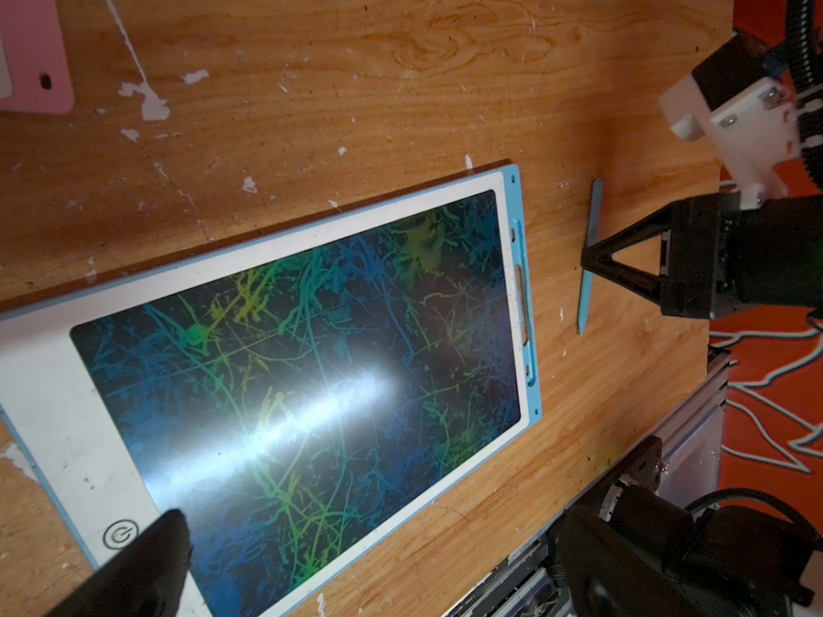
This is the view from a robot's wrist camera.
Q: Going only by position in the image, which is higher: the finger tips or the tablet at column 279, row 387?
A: The tablet at column 279, row 387 is higher in the image.
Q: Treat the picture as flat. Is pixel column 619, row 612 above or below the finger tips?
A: In the picture, pixel column 619, row 612 is below the finger tips.
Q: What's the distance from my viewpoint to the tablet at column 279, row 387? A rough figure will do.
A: In camera coordinates, the tablet at column 279, row 387 has a depth of 19 centimeters.
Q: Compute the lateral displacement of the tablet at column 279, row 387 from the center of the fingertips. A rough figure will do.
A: I need to move sideways to line up with the tablet at column 279, row 387, and the move is 5 centimeters to the left.
